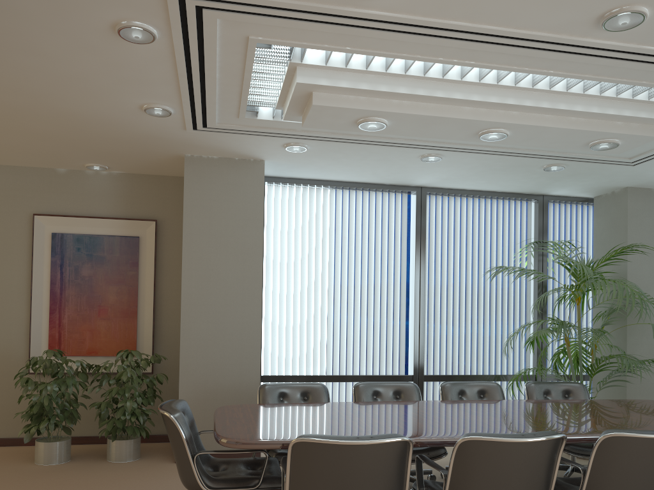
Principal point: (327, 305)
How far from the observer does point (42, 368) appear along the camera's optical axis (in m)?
5.30

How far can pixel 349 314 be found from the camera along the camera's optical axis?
21.8ft

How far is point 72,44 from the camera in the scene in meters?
3.33

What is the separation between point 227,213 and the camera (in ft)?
18.5

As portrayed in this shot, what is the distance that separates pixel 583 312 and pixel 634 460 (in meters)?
4.06

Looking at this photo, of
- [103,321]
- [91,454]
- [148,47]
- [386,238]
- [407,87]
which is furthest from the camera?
[386,238]

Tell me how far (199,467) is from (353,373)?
3.37 meters

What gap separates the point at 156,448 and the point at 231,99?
3811 mm

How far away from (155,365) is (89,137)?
2564mm

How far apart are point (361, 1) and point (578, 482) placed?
321cm

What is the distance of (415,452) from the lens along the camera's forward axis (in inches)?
179

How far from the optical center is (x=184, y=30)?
10.3 ft

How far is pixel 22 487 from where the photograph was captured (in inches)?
184

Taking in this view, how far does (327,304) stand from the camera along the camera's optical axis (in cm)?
660

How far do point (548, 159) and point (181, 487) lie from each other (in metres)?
4.54

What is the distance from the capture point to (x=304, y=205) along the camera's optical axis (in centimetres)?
658

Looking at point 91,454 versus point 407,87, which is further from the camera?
point 91,454

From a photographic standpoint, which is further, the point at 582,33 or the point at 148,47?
the point at 148,47

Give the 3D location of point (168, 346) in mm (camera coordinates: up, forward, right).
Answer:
(-478, 6413, -1807)

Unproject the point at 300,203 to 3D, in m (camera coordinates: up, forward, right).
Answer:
(1.18, 6.59, -0.31)

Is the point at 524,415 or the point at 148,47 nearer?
the point at 148,47

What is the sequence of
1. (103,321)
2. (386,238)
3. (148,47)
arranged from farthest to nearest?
(386,238)
(103,321)
(148,47)

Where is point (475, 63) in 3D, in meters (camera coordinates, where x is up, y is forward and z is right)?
(1.49, 3.47, 0.91)
